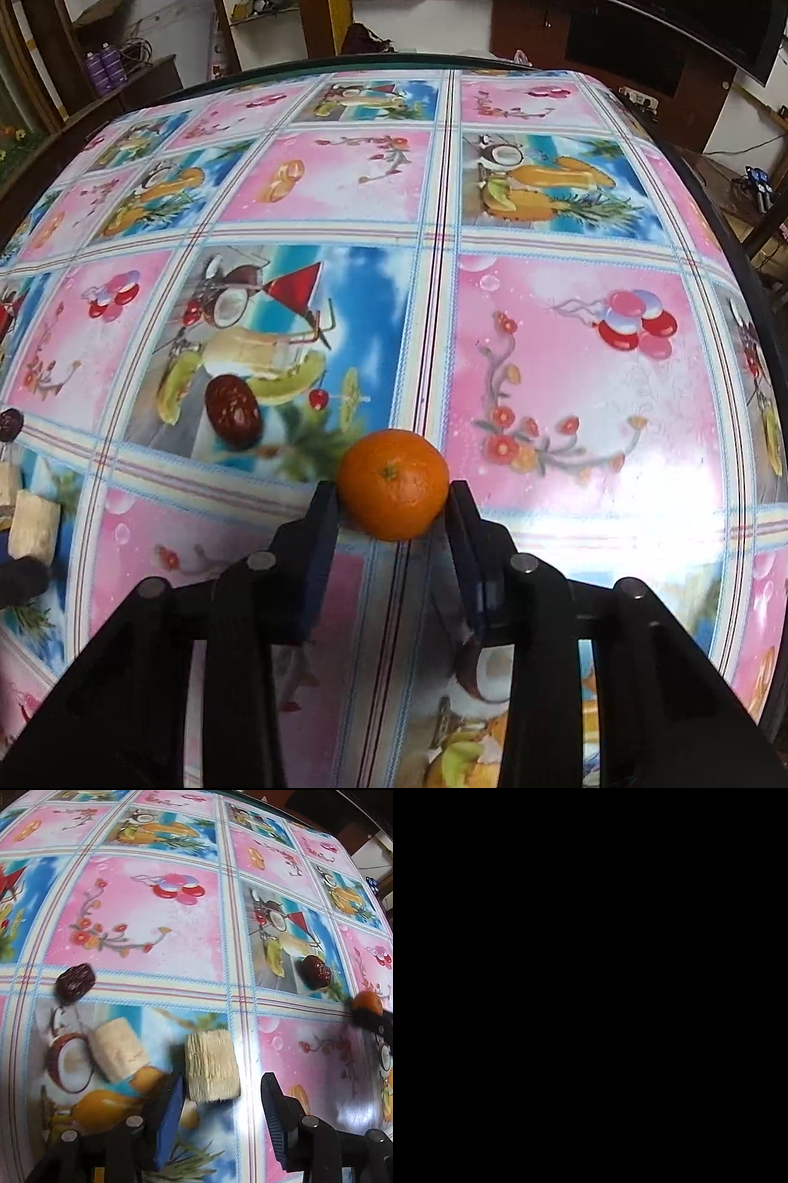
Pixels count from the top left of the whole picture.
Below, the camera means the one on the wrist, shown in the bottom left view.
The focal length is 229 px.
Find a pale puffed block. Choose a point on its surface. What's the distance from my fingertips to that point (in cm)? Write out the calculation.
Where the fingertips would meet: pixel (223, 1078), depth ≈ 13.1 cm
Pale puffed block: pixel (213, 1066), depth ≈ 10.2 cm
Forward = object depth − fingertip depth = 10.2 − 13.1 = -2.9 cm
Right of the fingertips ≈ -0.4 cm
Down from the fingertips ≈ -1.3 cm
Straight-line distance = √(forward² + right² + down²) = √((-2.9)² + (-0.4)² + (-1.3)²) = 3.2 cm
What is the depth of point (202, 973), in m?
0.151
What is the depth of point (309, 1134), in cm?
6.8
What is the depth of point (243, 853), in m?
0.223
